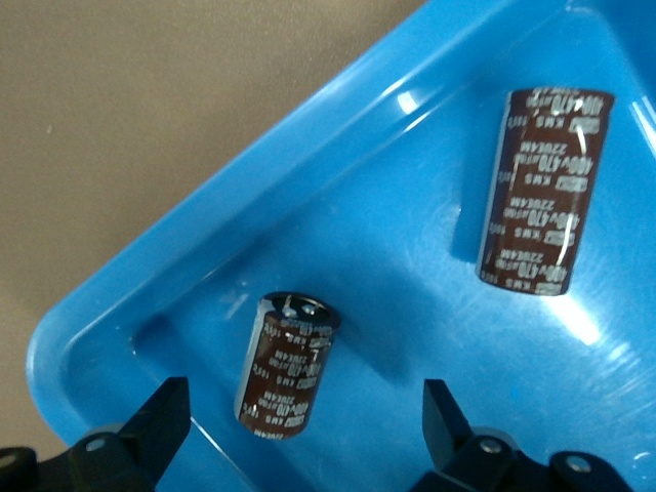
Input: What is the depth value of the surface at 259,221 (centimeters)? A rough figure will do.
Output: About 14 centimetres.
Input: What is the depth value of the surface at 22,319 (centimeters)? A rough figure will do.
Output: About 17 centimetres.
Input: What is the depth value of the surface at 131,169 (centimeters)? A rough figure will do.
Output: About 15 centimetres.
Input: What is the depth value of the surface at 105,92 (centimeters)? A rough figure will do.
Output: About 14 centimetres.
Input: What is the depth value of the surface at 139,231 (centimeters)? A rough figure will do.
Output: About 15 centimetres.
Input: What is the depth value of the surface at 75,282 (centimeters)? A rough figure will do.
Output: About 16 centimetres.
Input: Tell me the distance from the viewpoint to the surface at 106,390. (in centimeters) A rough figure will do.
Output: About 15 centimetres.
